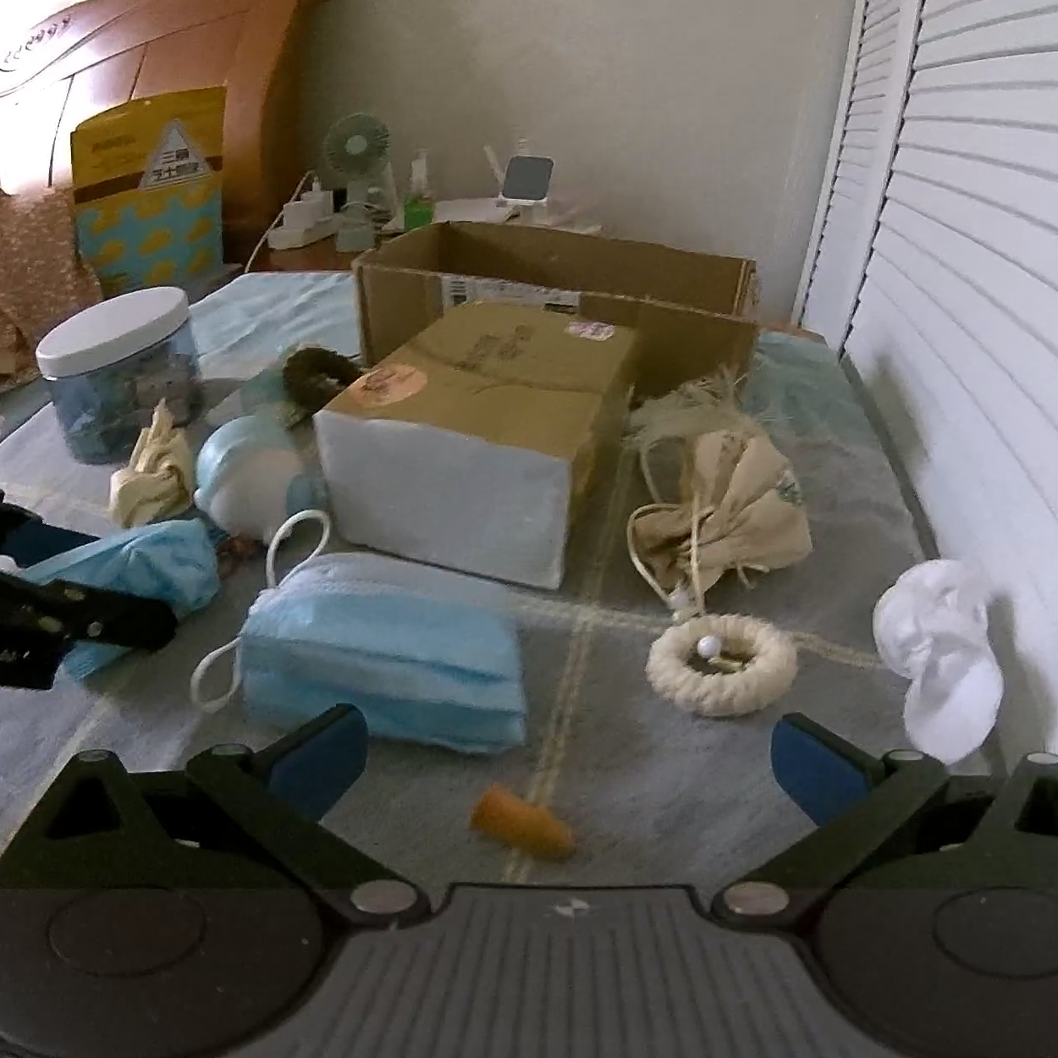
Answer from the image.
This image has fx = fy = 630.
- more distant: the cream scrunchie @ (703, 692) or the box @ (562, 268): The box.
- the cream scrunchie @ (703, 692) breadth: 4.8 centimeters.
